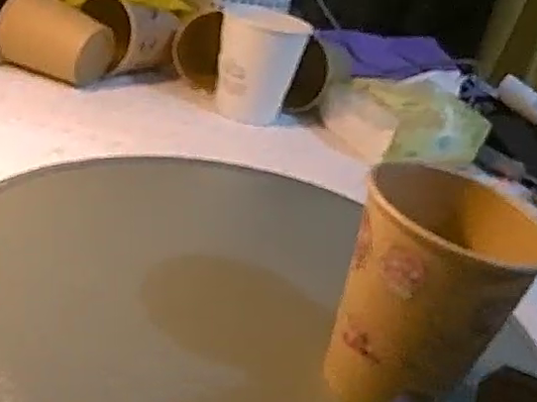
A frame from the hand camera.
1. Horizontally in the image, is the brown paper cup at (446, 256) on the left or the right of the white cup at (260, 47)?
right
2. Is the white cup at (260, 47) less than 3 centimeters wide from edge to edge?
nope
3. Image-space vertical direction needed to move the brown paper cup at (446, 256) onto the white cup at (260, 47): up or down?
up
